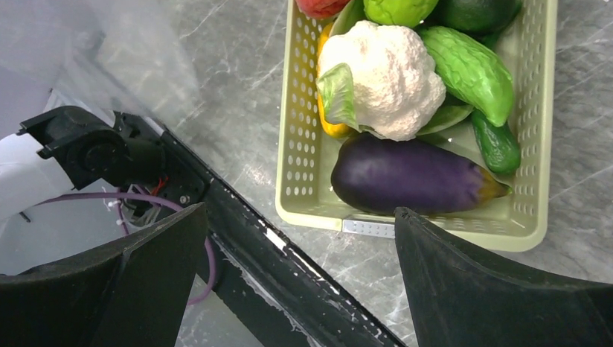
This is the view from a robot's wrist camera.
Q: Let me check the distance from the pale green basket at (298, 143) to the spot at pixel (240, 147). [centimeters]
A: It's about 12.4cm.
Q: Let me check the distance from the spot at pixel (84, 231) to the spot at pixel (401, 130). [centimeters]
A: It's about 54.4cm.
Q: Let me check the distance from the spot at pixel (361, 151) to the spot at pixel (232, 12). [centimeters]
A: It's about 28.8cm.
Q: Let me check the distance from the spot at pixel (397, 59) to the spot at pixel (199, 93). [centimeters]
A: It's about 30.6cm.
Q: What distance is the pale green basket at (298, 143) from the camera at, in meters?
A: Depth: 0.322m.
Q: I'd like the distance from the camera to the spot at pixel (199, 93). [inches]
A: 17.7in from the camera.
